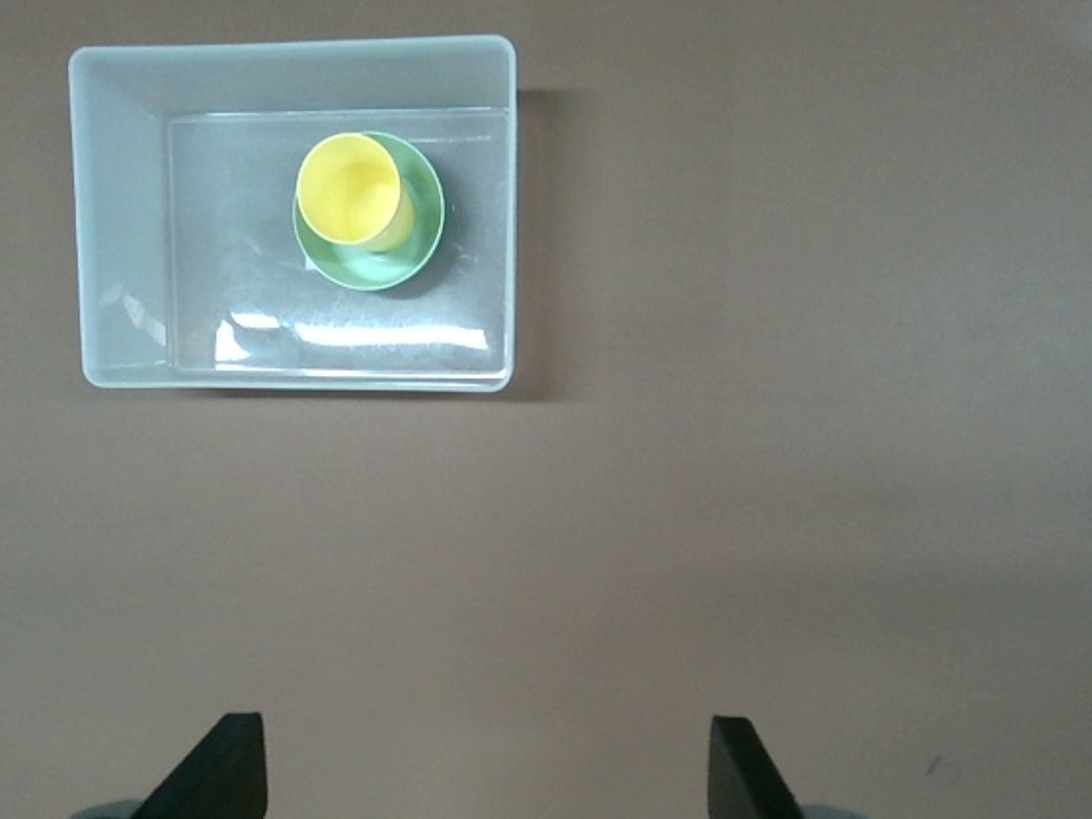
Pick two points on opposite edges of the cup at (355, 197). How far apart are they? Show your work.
Physical size ≈ 7.7 cm
Opposite edges: (355, 133), (355, 246)
Size in the image = 246 − 133 = 113 px
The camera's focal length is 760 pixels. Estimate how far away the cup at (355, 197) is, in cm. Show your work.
Distance from the camera = focal length × physical size / size in the image = 760 × 7.7 / 113 = 51.8 cm
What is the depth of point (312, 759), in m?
0.68
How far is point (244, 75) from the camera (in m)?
0.56
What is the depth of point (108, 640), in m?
0.68
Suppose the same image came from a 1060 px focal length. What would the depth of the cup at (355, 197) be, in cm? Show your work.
Distance from the camera = focal length × physical size / size in the image = 1060 × 7.7 / 113 = 72.2 cm
